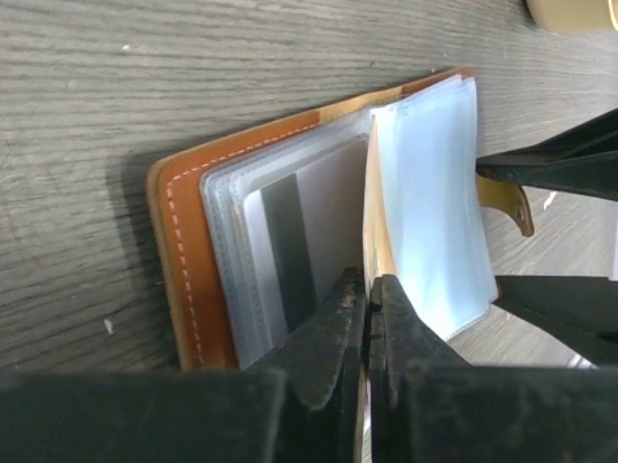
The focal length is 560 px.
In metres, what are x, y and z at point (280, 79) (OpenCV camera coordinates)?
(-0.007, -0.039, 0.144)

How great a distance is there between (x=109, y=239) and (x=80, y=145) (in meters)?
0.019

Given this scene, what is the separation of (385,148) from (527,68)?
0.166m

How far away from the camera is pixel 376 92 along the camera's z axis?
0.575 feet

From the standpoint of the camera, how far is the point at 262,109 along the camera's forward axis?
14.0 centimetres

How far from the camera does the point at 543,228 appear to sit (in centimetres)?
34.8

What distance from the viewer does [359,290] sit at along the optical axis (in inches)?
5.02

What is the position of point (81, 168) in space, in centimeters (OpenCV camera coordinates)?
(-4.1, -1.2, 10.7)

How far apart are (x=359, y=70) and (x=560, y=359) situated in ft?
1.156

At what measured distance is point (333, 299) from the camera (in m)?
0.120

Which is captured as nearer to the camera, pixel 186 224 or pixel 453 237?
pixel 186 224

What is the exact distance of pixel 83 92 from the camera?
0.105 m

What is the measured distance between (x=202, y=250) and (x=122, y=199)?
1.9cm

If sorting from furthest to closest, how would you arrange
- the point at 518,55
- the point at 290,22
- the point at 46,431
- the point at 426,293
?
the point at 518,55, the point at 426,293, the point at 290,22, the point at 46,431

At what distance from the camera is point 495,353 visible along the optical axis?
0.302m

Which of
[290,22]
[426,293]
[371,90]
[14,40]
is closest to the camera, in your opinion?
[14,40]

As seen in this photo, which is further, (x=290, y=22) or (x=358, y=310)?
(x=290, y=22)

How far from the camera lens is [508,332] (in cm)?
31.7

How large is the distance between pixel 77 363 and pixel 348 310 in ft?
0.170

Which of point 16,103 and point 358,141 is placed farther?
point 358,141

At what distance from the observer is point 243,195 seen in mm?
125

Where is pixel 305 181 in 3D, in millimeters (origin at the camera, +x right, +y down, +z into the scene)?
(-1, -13, 141)

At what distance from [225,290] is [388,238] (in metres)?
0.066
